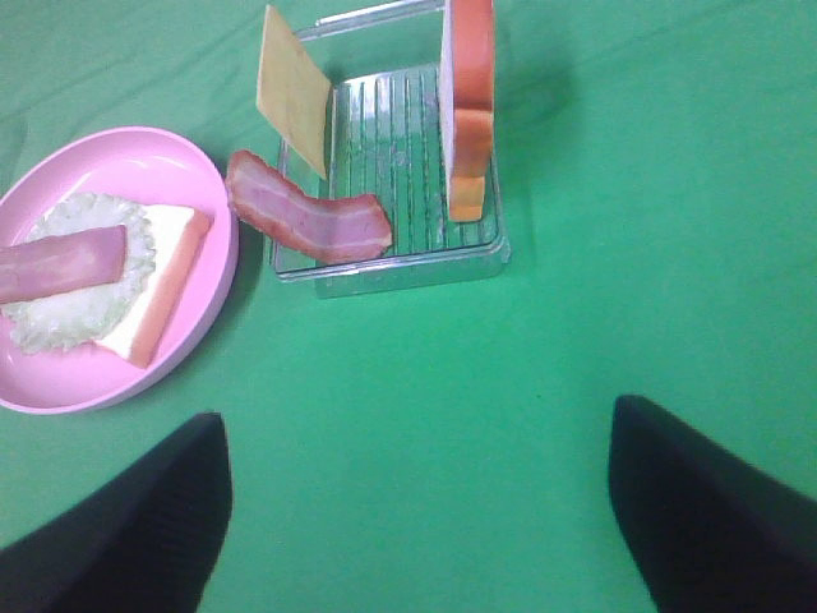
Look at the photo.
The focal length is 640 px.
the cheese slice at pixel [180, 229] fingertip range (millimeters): 343
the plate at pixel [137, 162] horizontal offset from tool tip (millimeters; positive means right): -191
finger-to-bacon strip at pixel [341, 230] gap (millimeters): 298
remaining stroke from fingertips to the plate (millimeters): 375
